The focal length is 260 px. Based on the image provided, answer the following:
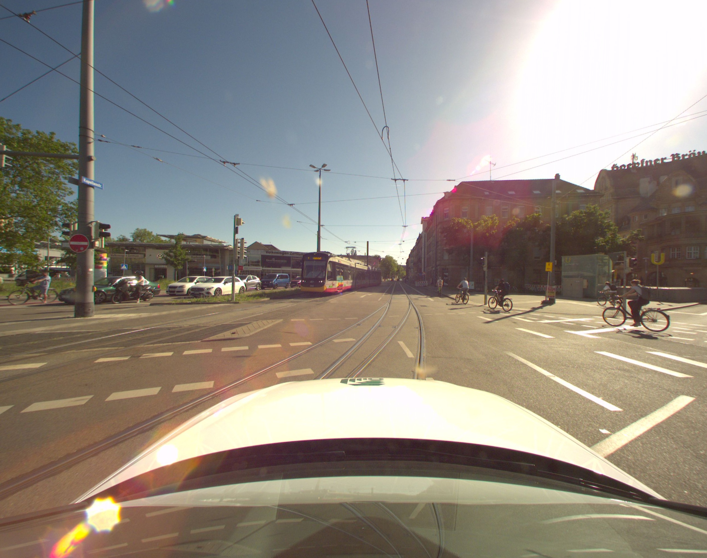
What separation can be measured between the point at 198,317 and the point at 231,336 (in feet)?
15.0

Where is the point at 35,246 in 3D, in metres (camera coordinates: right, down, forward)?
(-37.87, -3.63, 31.04)

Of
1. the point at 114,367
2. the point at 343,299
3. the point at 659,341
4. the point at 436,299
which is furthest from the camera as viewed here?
the point at 436,299

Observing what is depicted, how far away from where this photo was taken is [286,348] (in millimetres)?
6085

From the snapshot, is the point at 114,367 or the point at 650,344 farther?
the point at 650,344

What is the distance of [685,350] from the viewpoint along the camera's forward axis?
599cm

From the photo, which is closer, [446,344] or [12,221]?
[446,344]

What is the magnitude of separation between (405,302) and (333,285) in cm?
609

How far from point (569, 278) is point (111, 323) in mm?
33395

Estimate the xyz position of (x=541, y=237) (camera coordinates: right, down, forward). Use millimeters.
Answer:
(26701, -5678, 38647)

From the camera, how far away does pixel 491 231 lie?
1558 inches

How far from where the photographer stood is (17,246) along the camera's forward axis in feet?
90.9

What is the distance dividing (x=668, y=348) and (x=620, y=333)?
243cm

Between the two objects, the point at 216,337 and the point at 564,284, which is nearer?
the point at 216,337

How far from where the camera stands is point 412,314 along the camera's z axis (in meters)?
11.9

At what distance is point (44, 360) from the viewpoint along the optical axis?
4.99m

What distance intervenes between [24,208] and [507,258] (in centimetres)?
5713

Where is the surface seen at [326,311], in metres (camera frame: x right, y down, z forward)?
(-1.50, 1.58, 12.58)

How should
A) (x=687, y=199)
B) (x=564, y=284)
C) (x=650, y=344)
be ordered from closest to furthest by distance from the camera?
(x=650, y=344)
(x=564, y=284)
(x=687, y=199)

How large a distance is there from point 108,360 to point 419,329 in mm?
7685

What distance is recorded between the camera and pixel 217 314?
11186 millimetres

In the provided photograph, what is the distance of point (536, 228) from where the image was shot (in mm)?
38267

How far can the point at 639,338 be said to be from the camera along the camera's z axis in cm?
744
